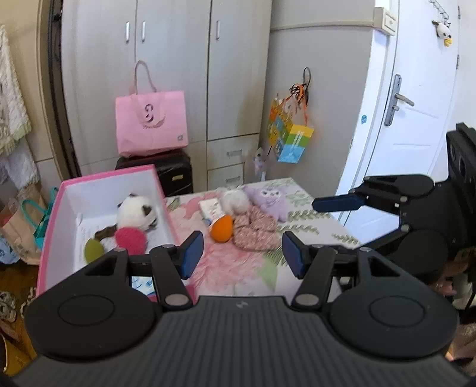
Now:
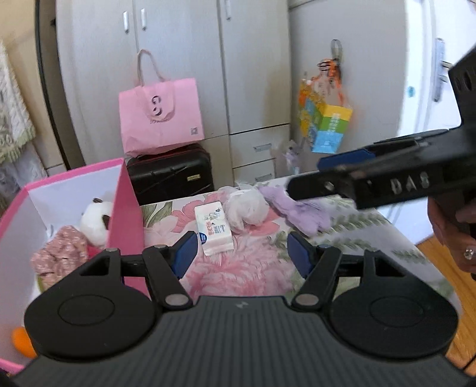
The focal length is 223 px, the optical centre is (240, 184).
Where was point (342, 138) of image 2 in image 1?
[303, 151]
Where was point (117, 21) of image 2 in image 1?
[120, 30]
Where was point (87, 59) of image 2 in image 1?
[88, 63]
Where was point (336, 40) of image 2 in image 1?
[307, 68]
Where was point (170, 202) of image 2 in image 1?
[178, 198]
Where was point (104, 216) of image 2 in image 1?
[143, 206]
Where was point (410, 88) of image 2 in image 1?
[364, 116]
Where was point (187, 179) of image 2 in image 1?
[172, 178]
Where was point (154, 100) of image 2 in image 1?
[147, 107]
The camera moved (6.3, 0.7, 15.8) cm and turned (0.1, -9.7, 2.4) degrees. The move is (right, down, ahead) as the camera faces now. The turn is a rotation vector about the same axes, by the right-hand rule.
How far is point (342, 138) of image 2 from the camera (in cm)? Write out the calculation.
In image 1: (303, 151)
Lens distortion: too large to triangulate
Estimated depth ≈ 76.2 cm
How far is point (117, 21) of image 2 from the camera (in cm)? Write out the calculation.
In image 1: (120, 30)
Lens distortion: too large to triangulate
Estimated depth ≈ 59.2 cm
